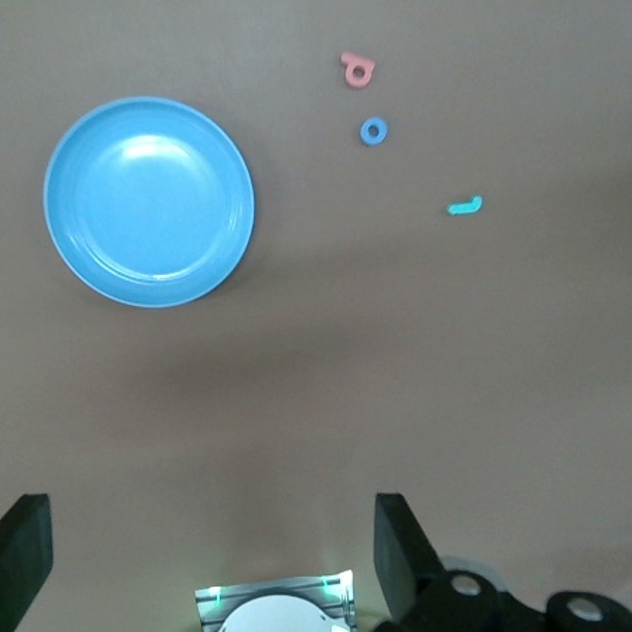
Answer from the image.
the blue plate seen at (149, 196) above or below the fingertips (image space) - above
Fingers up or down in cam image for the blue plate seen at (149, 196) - up
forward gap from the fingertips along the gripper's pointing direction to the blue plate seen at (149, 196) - 0.381 m
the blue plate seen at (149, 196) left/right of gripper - left
